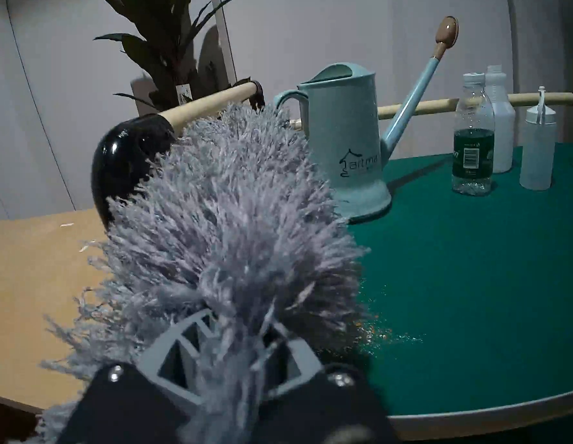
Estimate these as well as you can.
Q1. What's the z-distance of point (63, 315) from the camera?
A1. 40 cm.

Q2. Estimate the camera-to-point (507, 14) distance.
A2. 123 cm.

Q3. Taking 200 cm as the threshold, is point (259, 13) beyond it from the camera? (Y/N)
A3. N.

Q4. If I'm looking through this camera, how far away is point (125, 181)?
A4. 16 cm.

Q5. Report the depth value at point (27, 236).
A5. 71 cm.

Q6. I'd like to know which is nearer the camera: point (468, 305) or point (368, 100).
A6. Point (468, 305).

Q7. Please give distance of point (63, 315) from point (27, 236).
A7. 49 cm.

